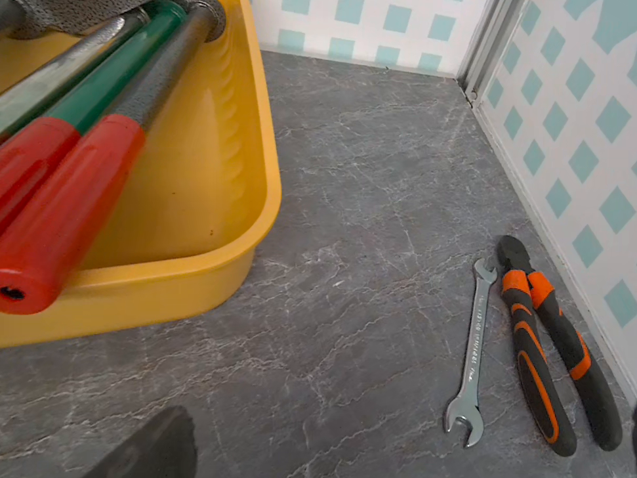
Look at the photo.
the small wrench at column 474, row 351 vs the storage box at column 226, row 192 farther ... The storage box.
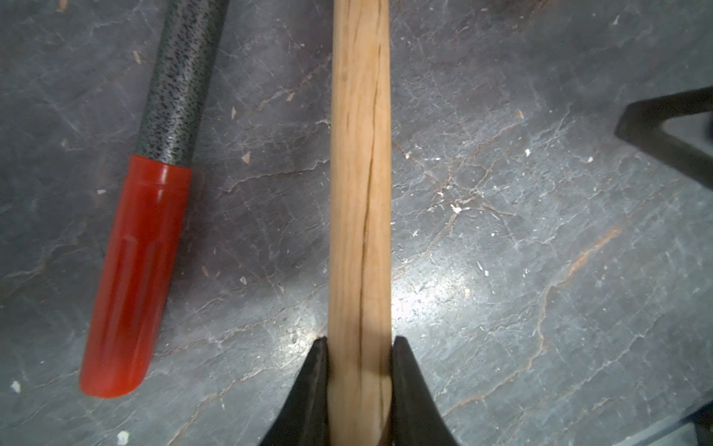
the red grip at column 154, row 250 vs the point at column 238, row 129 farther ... The point at column 238, row 129.
